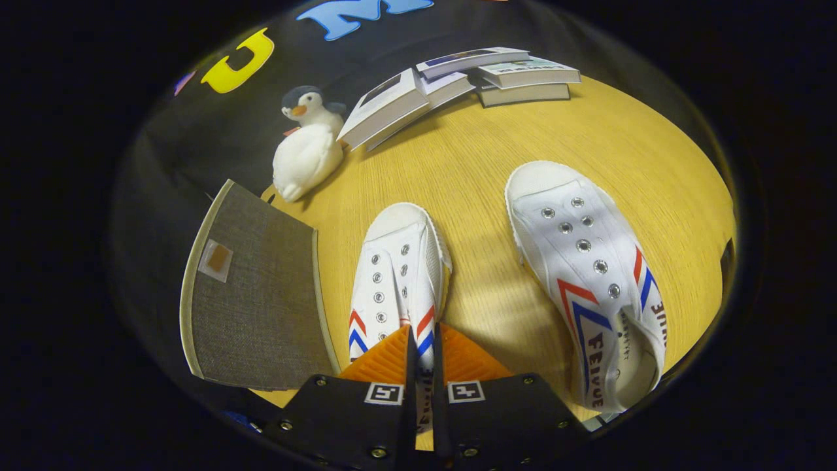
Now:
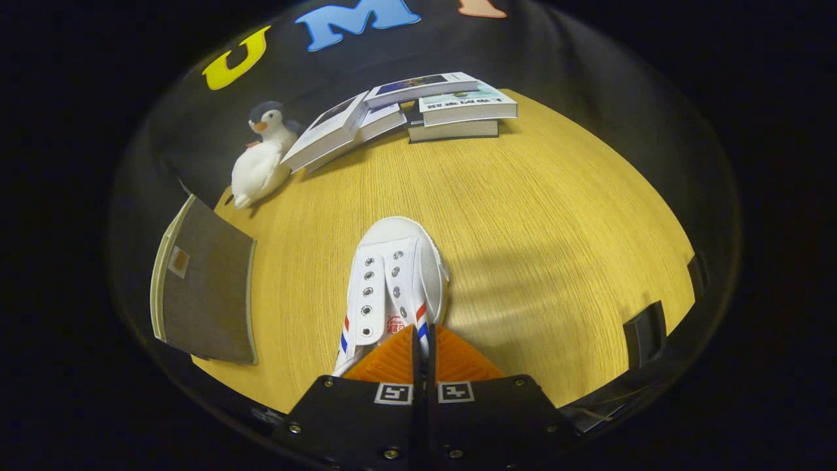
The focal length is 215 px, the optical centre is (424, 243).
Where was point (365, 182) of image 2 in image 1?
[455, 145]
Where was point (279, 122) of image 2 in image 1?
[319, 104]
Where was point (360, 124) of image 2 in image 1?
[425, 92]
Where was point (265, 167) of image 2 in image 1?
[316, 148]
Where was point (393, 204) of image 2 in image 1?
[504, 162]
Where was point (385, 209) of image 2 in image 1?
[497, 168]
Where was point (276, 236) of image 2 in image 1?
[348, 219]
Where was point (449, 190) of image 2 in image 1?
[557, 146]
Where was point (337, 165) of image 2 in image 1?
[406, 136]
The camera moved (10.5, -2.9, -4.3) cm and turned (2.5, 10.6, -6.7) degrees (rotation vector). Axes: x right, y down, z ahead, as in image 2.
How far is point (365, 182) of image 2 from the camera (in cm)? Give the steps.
Match in image 1: (455, 145)
Lens distortion: too large to triangulate
Depth ≈ 32.5 cm
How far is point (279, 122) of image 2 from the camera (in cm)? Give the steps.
Match in image 1: (319, 104)
Lens distortion: too large to triangulate
Depth ≈ 35.8 cm
